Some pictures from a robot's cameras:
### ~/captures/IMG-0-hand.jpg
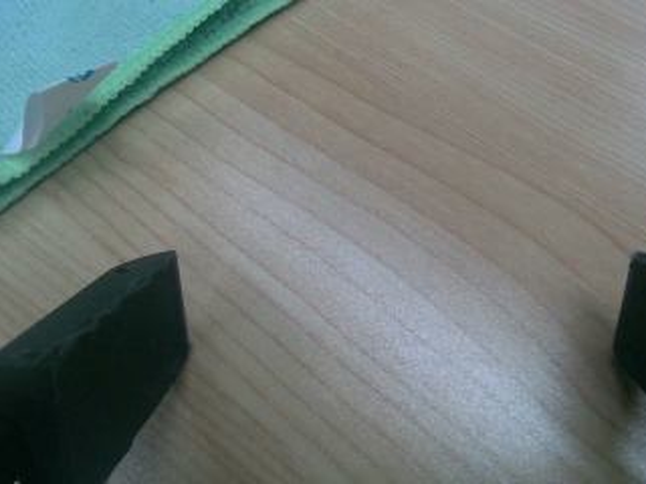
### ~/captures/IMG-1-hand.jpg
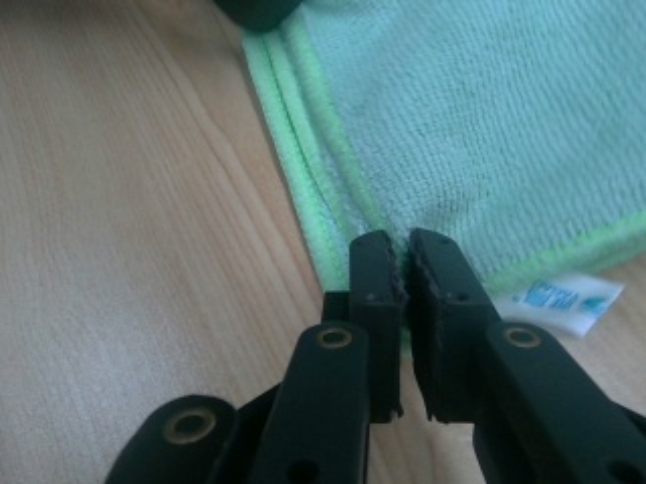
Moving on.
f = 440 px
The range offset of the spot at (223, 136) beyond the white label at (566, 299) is 52 mm.
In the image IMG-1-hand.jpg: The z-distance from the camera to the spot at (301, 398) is 56 mm.
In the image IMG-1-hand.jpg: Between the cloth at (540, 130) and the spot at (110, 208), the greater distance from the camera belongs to the spot at (110, 208).
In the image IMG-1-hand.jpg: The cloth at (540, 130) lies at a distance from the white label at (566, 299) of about 47 mm.
